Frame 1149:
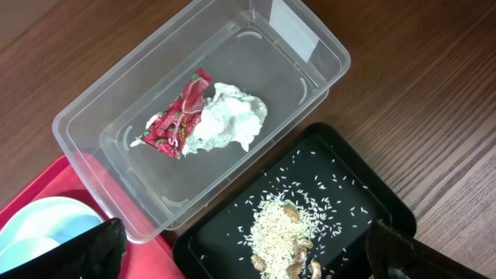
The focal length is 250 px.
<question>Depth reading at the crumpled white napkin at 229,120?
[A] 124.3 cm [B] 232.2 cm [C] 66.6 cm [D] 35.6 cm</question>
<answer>D</answer>
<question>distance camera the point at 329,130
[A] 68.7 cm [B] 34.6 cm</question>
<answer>B</answer>
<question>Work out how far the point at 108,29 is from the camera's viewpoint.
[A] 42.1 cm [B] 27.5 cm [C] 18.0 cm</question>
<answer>A</answer>
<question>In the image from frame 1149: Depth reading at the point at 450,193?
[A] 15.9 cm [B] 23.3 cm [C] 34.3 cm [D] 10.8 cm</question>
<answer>C</answer>
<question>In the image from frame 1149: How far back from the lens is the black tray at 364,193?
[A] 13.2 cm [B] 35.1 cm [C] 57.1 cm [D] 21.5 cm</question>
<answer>B</answer>
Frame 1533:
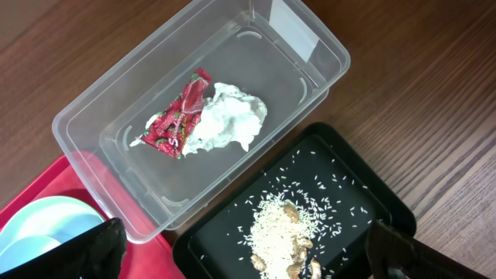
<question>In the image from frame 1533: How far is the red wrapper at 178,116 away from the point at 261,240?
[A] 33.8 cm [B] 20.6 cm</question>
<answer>B</answer>
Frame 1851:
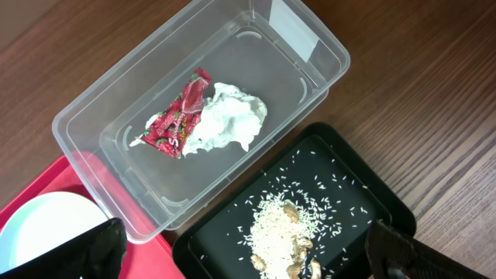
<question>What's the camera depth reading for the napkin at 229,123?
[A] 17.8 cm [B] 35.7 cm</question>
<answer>B</answer>
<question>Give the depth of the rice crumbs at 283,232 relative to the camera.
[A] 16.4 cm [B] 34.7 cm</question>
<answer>B</answer>
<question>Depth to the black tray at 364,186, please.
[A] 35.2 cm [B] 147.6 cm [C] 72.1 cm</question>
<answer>A</answer>
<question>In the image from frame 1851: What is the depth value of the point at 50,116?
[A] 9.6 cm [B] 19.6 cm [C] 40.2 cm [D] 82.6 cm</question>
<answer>C</answer>
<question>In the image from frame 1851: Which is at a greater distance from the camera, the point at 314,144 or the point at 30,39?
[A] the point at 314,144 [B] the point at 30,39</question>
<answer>B</answer>
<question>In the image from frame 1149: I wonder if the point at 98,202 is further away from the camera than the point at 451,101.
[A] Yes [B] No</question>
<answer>B</answer>
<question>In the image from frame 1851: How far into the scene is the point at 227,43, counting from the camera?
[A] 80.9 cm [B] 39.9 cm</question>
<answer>B</answer>
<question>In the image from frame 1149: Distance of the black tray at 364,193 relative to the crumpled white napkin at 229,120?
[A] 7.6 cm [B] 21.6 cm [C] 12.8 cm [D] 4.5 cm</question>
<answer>B</answer>
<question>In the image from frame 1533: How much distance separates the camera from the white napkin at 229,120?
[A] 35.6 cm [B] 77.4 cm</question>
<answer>A</answer>
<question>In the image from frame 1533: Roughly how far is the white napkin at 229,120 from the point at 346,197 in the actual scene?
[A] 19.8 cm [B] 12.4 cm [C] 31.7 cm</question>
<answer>A</answer>
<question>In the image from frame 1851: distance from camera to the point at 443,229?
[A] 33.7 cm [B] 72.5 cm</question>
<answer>A</answer>
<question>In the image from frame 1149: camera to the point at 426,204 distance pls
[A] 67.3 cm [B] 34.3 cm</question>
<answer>B</answer>
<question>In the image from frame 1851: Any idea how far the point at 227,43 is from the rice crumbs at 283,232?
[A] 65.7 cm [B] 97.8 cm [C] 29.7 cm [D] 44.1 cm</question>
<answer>C</answer>
